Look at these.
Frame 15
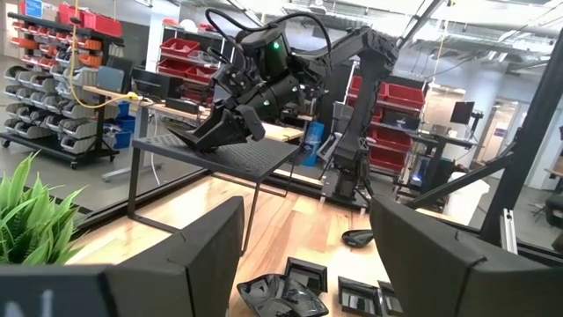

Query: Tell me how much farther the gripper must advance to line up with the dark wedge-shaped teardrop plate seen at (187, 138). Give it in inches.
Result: The along-axis distance from the fingertips to the dark wedge-shaped teardrop plate seen at (187, 138) works out to 14.2 inches.
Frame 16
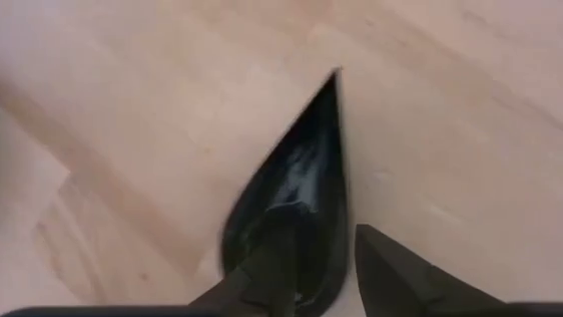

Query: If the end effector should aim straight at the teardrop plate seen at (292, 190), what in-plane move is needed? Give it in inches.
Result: Lining the jaws up with the teardrop plate seen at (292, 190) requires a translation of 0.5 inches left and 0.4 inches up.
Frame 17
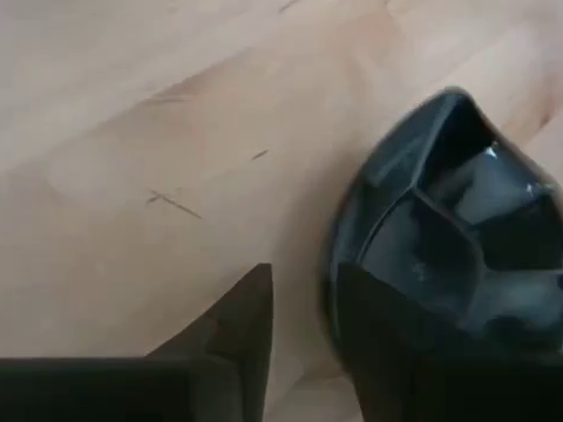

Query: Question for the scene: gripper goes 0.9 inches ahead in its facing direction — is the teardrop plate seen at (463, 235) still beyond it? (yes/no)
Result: no
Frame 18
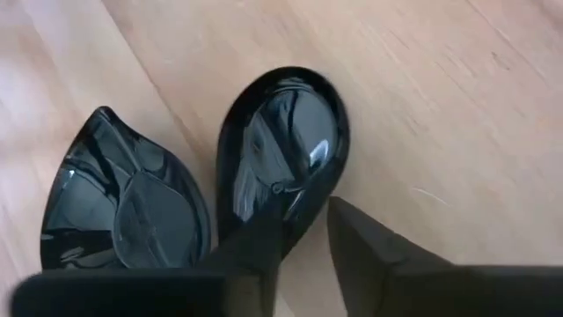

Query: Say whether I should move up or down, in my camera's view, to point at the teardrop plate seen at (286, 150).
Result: In my own camera frame, to point at the teardrop plate seen at (286, 150) I have to go up.
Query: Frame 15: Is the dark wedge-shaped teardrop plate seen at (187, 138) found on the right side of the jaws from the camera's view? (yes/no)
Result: no
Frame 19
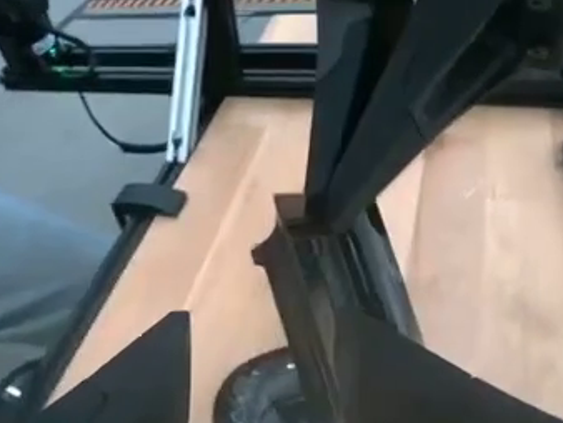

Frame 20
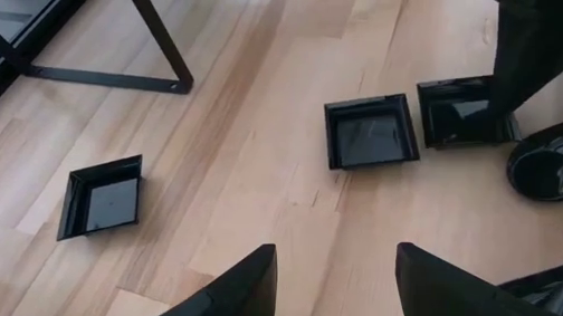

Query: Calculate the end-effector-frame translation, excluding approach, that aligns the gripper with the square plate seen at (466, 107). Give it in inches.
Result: For a straight-on approach to the square plate seen at (466, 107), shift the end effector 4.2 inches right and 1.1 inches up.
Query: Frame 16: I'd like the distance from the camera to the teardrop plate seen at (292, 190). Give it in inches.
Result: The estimated depth of the teardrop plate seen at (292, 190) from the camera is 4.7 inches.
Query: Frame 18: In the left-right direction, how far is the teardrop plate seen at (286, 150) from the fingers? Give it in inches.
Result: The side offset from the fingertips to the teardrop plate seen at (286, 150) works out to 0.3 inches left.
